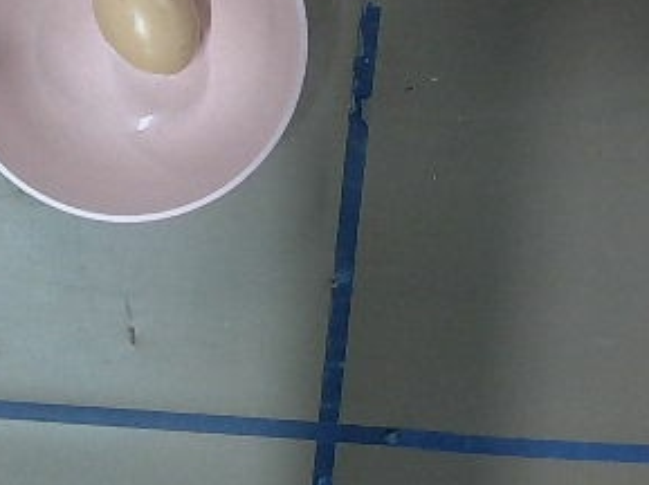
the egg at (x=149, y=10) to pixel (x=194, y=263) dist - 5.3 inches
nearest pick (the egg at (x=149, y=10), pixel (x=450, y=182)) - the egg at (x=149, y=10)
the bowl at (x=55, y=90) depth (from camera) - 18.5 inches
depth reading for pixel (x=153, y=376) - 20.6 inches
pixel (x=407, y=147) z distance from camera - 19.9 inches
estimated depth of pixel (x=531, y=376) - 21.3 inches
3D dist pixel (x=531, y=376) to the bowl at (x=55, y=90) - 10.8 inches
